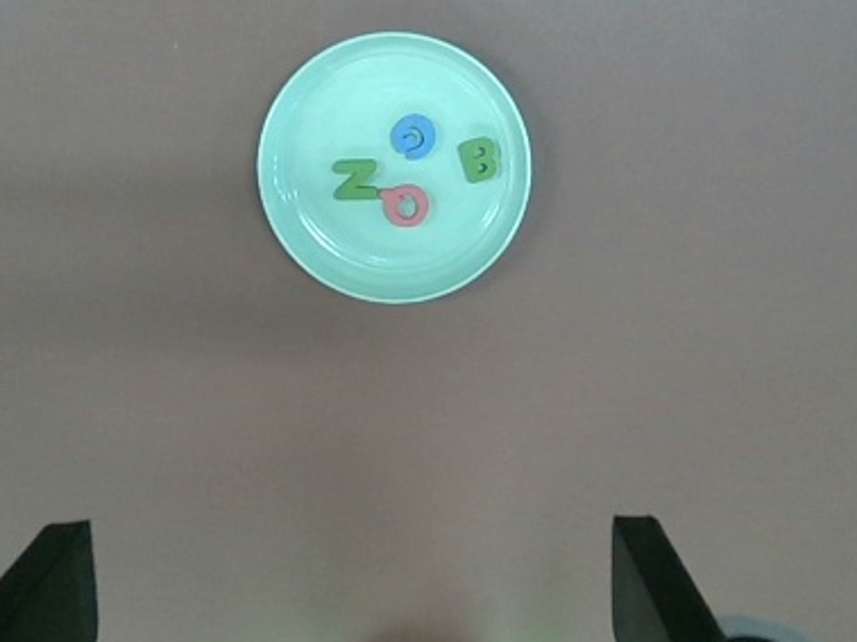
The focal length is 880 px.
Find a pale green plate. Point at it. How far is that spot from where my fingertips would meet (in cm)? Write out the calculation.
Where the fingertips would meet: pixel (352, 534), depth: about 16.4 cm
Pale green plate: pixel (393, 141), depth: about 65.2 cm
Forward = object depth - fingertip depth = 65.2 - 16.4 = 48.8 cm
Right of the fingertips: about -0.2 cm
Down from the fingertips: about -11.4 cm
Straight-line distance = sqrt(forward^2 + right^2 + down^2) = sqrt(48.8^2 + (-0.2)^2 + (-11.4)^2) = 50.1 cm
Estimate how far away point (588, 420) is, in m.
0.694
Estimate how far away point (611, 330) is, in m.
0.678
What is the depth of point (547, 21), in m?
0.634
